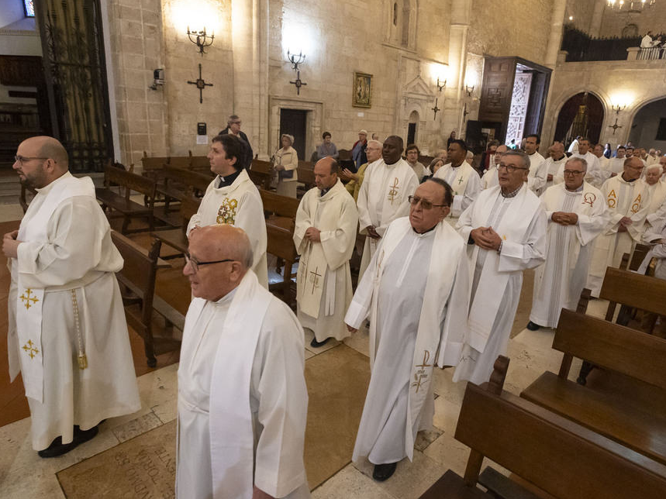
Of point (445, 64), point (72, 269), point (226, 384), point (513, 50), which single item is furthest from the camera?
point (513, 50)

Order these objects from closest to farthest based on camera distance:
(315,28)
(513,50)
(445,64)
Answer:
(315,28) → (445,64) → (513,50)

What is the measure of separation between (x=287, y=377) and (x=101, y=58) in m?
10.2

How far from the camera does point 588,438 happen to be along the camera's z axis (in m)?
1.59

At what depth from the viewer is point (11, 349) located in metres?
2.80

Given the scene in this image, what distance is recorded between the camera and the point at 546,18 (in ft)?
72.4

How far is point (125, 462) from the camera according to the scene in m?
2.75

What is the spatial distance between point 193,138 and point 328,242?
25.3ft

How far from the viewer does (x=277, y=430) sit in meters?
1.68

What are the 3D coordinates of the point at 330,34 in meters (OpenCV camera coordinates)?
(-0.05, -6.29, 12.45)

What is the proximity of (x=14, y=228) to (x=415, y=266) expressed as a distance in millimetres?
7272

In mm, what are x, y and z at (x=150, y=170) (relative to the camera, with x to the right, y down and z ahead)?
(-3845, -1678, 9188)

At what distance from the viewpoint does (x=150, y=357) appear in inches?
144

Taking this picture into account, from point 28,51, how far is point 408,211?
622 inches

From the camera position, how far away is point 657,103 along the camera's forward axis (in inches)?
886

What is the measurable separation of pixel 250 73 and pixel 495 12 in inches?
523

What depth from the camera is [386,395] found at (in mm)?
2622

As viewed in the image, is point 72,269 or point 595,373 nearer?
point 72,269

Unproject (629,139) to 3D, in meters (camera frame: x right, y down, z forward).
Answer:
(16.94, -6.26, 23.37)

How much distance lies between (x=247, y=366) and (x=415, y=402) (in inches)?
52.9

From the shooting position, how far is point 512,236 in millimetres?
3392

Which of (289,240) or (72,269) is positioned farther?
(289,240)

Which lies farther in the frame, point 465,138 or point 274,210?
point 465,138
